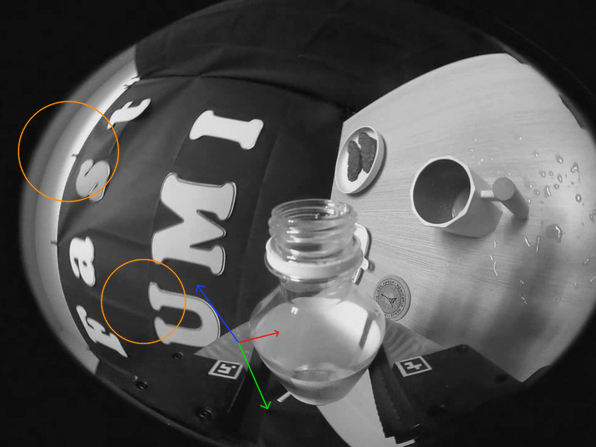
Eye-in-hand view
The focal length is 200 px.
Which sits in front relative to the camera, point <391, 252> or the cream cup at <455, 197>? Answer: cream cup at <455, 197>
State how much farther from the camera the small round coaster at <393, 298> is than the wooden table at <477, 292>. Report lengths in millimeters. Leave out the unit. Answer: 144
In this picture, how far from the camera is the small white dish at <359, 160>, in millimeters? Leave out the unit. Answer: 524
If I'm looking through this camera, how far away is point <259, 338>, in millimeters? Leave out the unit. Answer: 84
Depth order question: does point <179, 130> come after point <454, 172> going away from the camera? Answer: yes
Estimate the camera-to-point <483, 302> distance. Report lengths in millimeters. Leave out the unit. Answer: 154
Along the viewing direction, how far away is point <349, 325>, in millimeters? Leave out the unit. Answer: 77
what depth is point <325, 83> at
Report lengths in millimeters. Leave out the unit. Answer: 732
